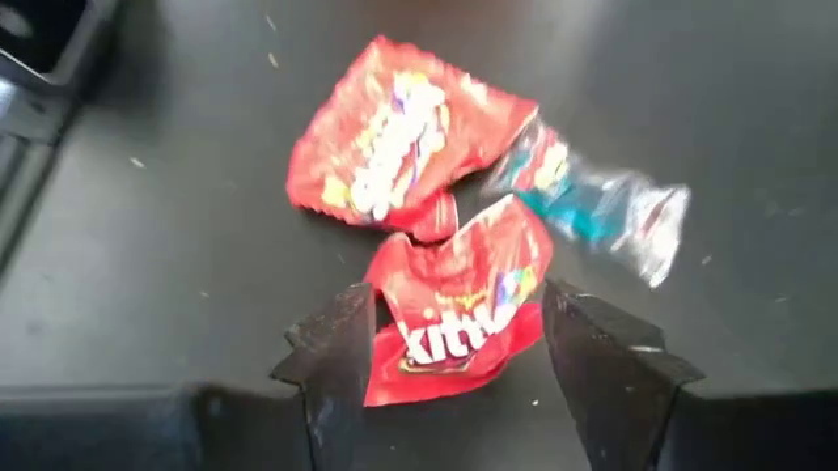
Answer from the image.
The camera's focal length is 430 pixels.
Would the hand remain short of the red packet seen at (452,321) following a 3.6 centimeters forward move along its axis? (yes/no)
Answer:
no
